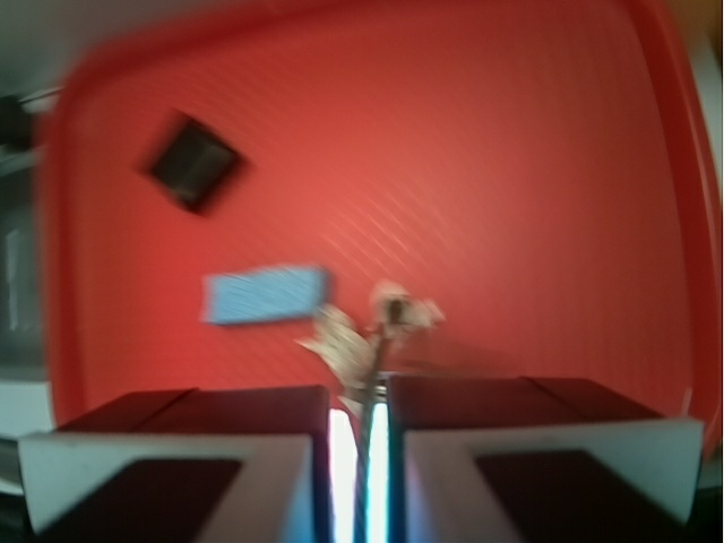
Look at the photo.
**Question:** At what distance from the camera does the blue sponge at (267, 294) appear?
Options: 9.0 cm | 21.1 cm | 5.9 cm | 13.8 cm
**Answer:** 21.1 cm

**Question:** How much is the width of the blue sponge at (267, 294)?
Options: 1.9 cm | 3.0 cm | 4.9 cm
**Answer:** 3.0 cm

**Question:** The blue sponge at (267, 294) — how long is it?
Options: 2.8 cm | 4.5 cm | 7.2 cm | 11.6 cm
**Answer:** 7.2 cm

